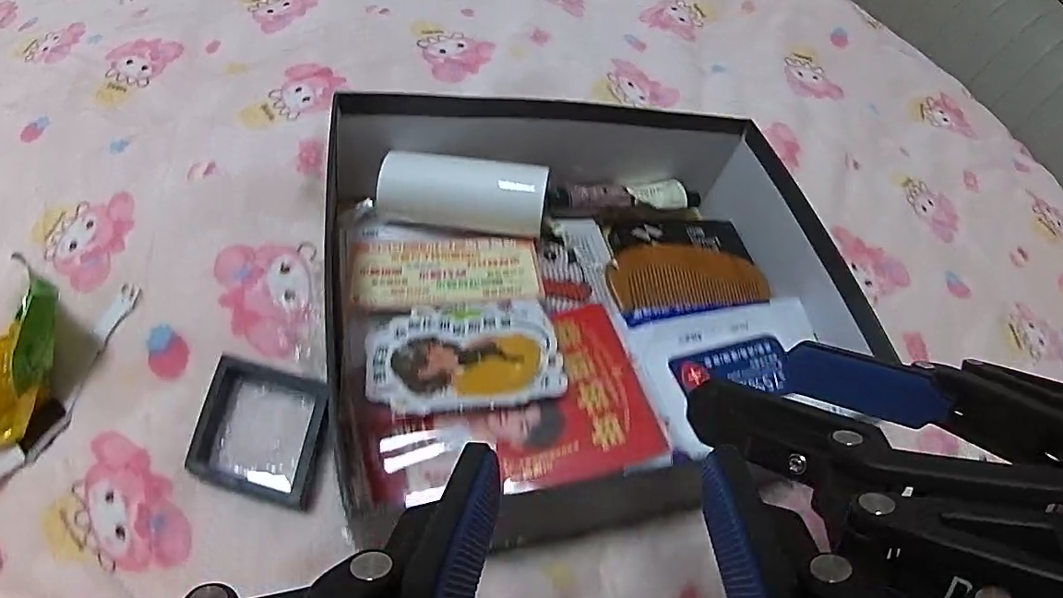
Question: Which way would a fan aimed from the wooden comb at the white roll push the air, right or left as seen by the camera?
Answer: left

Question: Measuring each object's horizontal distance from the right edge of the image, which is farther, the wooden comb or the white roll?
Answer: the white roll

